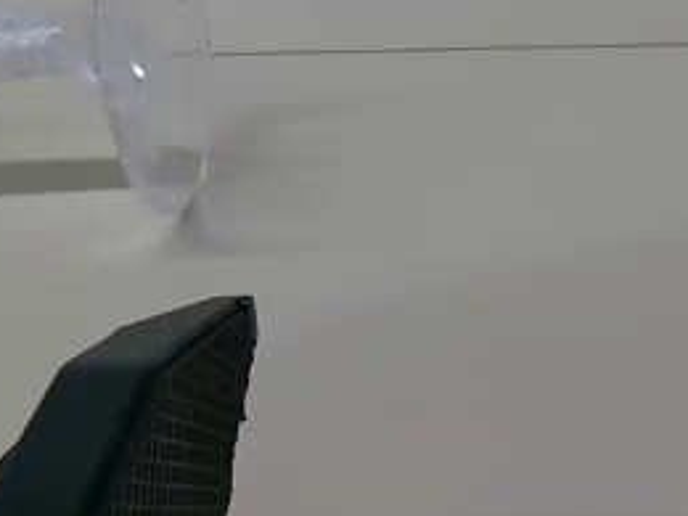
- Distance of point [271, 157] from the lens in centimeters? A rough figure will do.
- Somewhere near 25 centimeters.
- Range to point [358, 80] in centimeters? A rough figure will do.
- The camera is 28 centimeters from point [358, 80].
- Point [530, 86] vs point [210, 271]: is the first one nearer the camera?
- No
